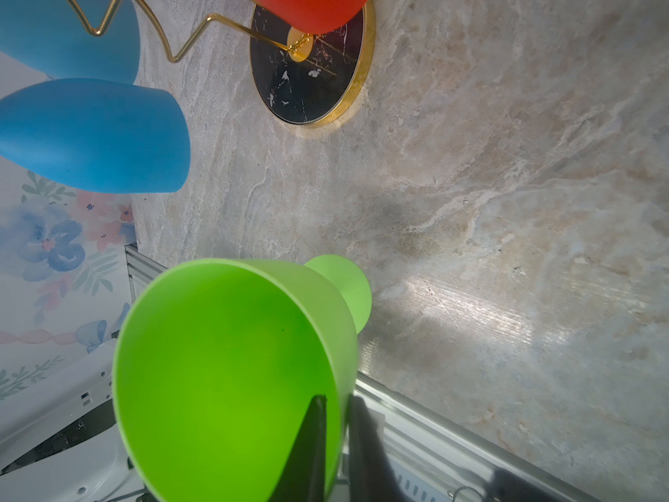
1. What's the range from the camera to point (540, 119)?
22.2 centimetres
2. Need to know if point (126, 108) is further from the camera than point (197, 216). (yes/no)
no
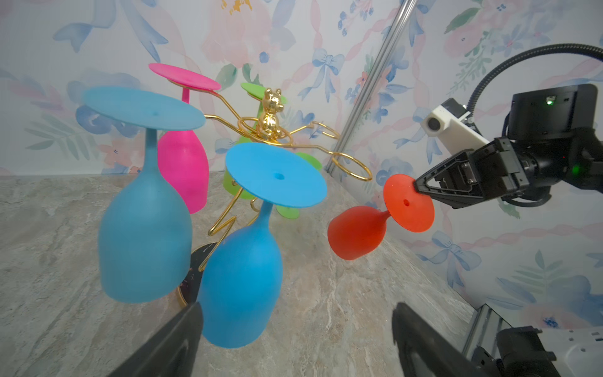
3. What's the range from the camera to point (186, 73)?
26.3 centimetres
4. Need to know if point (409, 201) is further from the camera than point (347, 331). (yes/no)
no
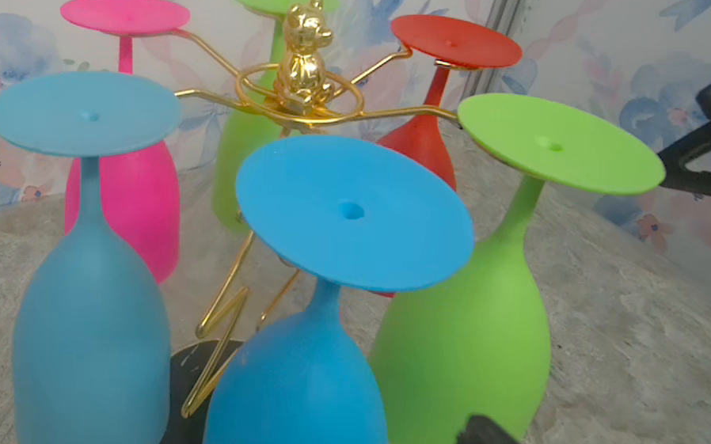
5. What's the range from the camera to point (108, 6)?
27.8 centimetres
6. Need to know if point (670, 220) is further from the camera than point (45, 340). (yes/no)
yes
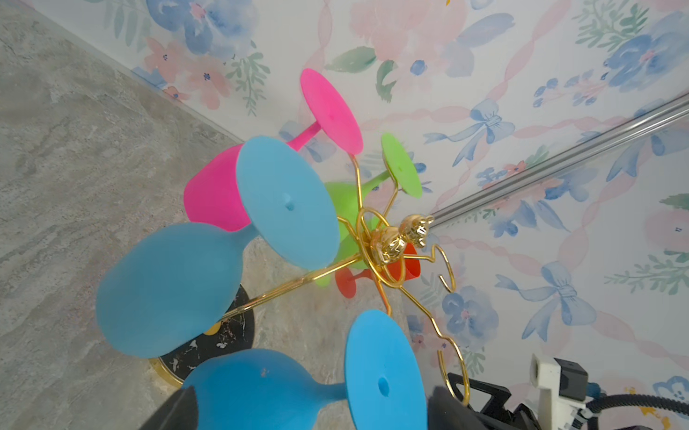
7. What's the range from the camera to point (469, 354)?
85.2 centimetres
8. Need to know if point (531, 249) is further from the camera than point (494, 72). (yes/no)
yes
